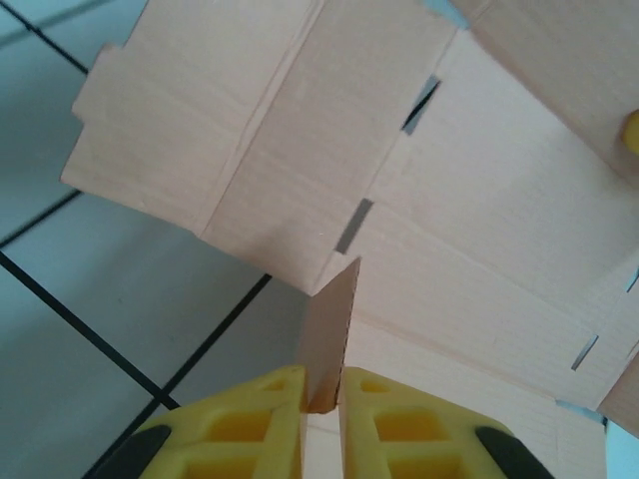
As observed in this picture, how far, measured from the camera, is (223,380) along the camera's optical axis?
0.588ft

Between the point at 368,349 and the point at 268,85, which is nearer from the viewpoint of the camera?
the point at 268,85

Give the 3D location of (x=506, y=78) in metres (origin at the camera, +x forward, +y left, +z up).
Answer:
(0.135, -0.065, 0.056)

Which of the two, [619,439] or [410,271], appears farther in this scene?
[619,439]

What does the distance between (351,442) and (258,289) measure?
0.475 ft

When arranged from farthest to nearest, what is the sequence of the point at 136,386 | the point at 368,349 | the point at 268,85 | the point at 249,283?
1. the point at 249,283
2. the point at 136,386
3. the point at 368,349
4. the point at 268,85

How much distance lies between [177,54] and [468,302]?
133 mm

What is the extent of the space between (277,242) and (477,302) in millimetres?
85

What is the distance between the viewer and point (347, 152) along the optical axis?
12.8 cm

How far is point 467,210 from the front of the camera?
0.476 ft

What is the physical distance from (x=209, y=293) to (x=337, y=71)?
0.400 ft

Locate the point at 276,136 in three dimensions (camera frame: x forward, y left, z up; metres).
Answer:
(0.121, 0.013, 0.032)

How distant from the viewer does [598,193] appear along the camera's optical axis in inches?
6.24

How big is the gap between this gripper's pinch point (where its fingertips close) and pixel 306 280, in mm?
46

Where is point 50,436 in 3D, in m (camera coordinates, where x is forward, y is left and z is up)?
(0.154, 0.105, -0.077)

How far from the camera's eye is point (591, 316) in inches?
7.04

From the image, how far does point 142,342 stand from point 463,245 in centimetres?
14.4

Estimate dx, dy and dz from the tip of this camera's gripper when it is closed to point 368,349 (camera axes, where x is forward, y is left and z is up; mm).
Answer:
(49, -17, -5)

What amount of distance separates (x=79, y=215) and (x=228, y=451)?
0.17 metres

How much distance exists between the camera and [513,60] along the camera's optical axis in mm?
132

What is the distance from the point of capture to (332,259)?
0.443 feet

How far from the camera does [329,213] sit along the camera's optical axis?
0.13 metres

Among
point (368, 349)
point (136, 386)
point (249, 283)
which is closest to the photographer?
point (368, 349)

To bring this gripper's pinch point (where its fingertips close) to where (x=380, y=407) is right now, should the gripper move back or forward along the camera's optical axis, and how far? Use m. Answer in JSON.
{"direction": "back", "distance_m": 0.023}

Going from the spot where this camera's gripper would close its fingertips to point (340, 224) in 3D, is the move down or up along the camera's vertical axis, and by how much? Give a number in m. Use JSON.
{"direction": "up", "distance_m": 0.040}

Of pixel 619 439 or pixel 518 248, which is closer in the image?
pixel 518 248

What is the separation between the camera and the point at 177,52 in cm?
10.4
